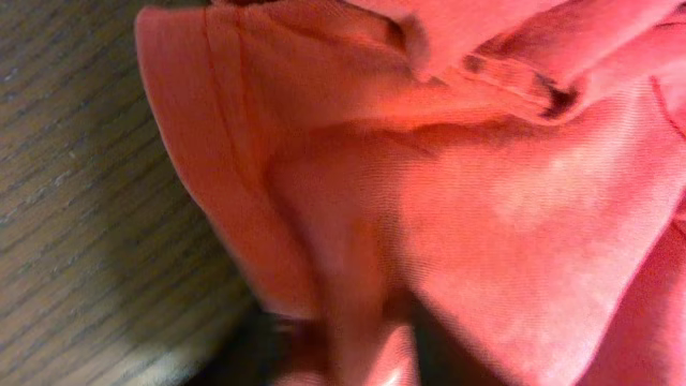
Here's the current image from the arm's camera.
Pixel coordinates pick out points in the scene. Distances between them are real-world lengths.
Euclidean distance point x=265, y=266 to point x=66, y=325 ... 5.1 cm
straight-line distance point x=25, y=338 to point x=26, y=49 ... 6.9 cm
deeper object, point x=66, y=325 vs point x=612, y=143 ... point x=612, y=143
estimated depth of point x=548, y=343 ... 11.7 cm
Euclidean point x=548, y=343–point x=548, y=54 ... 9.3 cm
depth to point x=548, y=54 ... 9.7 cm
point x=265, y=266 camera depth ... 9.6 cm
